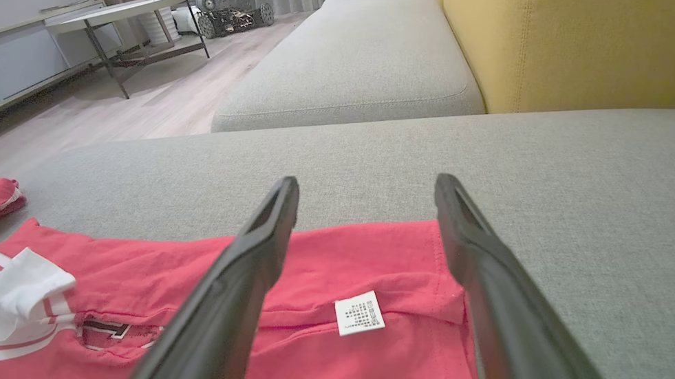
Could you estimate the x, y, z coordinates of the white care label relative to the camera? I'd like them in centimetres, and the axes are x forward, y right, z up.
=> (20.5, -0.1, -9.5)
